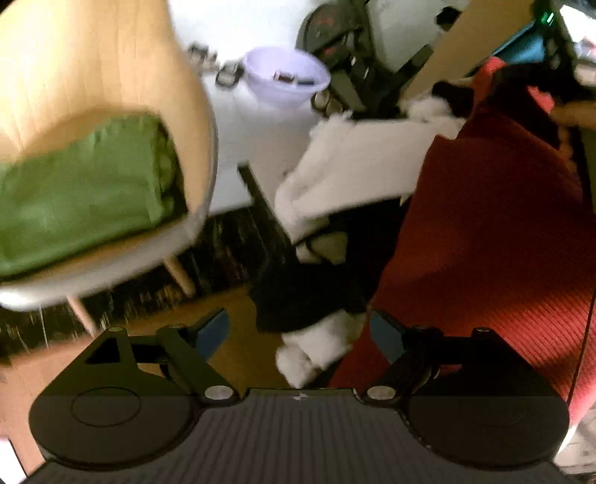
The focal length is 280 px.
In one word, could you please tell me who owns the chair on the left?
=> Unknown
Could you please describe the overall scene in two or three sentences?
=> This is a cluttered indoor space seen from above a dark gripper, with a chair on the left holding a folded item. A pile of white, black and red fabric fills much of the middle and right, and part of a hand is visible at the right edge. Further back, a small basin and a dark bag rest on a pale surface.
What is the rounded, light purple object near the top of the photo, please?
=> A plastic basin or bowl
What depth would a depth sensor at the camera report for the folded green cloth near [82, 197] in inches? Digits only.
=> 14.0
